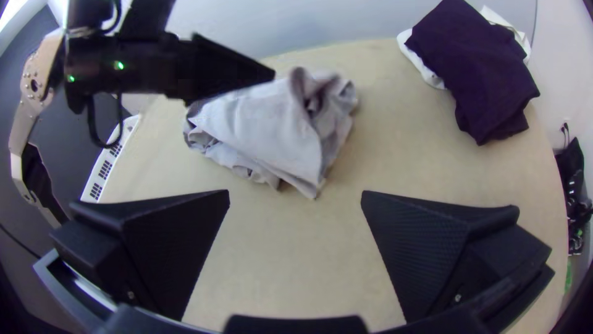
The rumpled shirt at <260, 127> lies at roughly 27.7 cm from the camera.
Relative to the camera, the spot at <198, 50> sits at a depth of 14.1 cm.
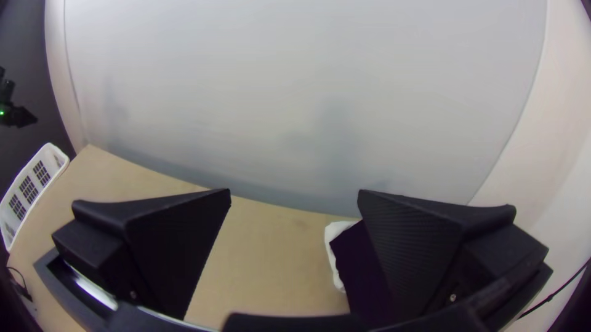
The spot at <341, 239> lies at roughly 37.9 cm from the camera.
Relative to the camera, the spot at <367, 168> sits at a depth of 55.5 cm.
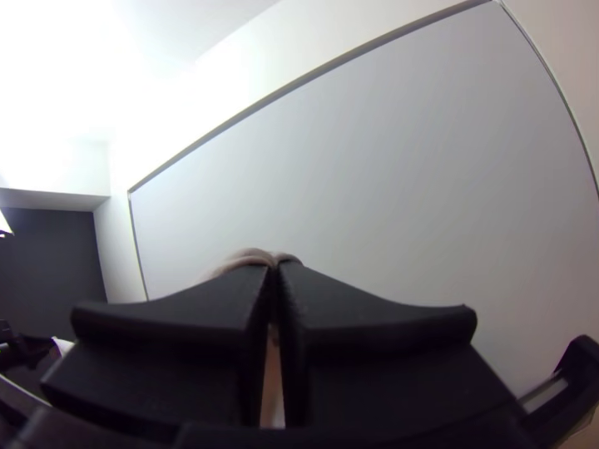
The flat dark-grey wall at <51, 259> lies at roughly 129.9 cm from the camera.
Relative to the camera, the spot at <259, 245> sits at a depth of 96.9 cm.
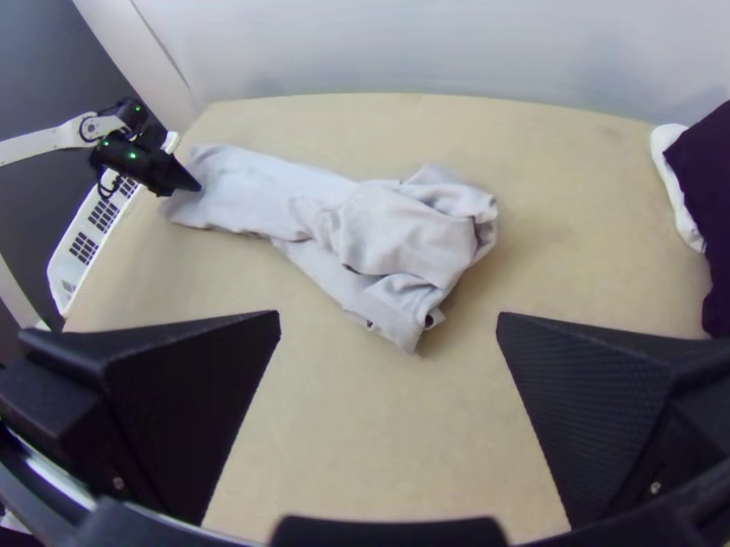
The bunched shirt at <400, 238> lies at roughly 29.6 cm from the camera.
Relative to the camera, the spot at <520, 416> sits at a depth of 25.5 cm.
